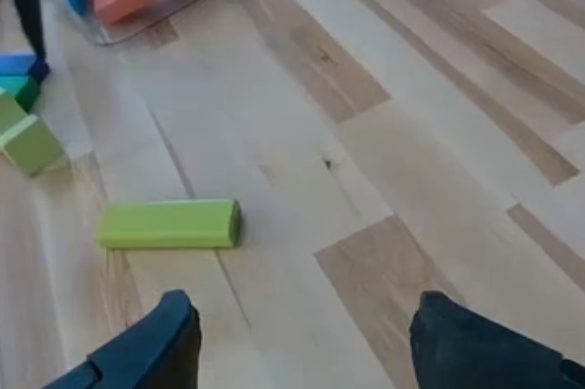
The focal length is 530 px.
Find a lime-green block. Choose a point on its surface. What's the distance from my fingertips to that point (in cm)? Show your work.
Where the fingertips would meet: at (304, 320), depth ≈ 11.0 cm
Lime-green block: at (182, 223), depth ≈ 27.3 cm
Forward = object depth − fingertip depth = 27.3 − 11.0 = 16.3 cm
Right of the fingertips ≈ -4.8 cm
Down from the fingertips ≈ -2.1 cm
Distance = √(forward² + right² + down²) = √(16.3² + (-4.8)² + (-2.1)²) = 17.1 cm
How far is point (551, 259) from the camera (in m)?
0.23
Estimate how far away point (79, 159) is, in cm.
34.0
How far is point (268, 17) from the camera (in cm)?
38.7
